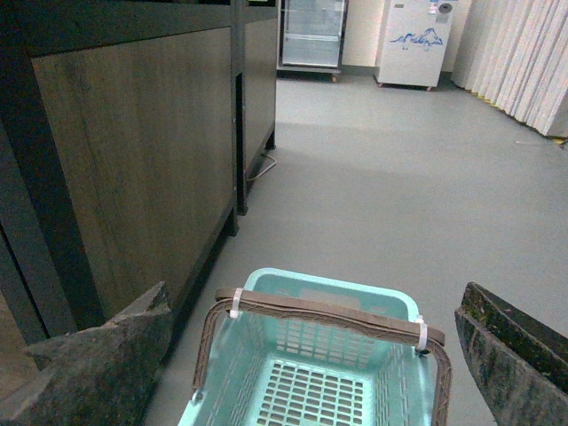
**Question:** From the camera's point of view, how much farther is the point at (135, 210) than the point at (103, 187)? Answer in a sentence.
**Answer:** The point at (135, 210) sits 81 millimeters further back.

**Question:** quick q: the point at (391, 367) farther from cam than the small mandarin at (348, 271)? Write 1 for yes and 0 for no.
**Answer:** This image doesn't seem to have a small mandarin in it.

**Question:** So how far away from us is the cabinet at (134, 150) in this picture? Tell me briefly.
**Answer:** Approximately 440 millimeters.

